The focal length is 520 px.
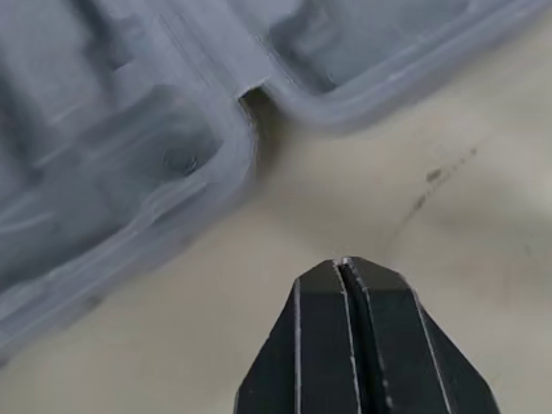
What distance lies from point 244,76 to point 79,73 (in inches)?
1.65

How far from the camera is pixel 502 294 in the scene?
0.385ft

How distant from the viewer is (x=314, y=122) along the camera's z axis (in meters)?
0.12

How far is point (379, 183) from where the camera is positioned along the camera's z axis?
12.6 cm

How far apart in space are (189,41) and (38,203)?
5.3 centimetres

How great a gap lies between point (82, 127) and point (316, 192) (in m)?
0.06

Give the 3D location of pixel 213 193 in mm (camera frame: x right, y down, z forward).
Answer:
(-15, -3, 122)

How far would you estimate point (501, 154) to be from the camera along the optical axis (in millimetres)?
126

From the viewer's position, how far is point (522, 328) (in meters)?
0.11

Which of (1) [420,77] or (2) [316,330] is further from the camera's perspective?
(1) [420,77]

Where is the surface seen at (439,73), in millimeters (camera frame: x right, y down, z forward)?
(41, -33, 131)

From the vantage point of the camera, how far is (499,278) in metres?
0.12

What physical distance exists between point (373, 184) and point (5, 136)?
0.09 metres

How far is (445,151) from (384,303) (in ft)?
0.22

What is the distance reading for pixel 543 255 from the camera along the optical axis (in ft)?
0.39

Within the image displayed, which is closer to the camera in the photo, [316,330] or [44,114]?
[316,330]

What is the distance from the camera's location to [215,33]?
0.426ft

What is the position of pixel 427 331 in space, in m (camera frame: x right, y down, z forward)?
(0.020, 0.017, 0.068)

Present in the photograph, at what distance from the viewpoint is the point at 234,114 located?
0.391 feet

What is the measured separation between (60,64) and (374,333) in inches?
4.21

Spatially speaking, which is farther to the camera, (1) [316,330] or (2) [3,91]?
(2) [3,91]
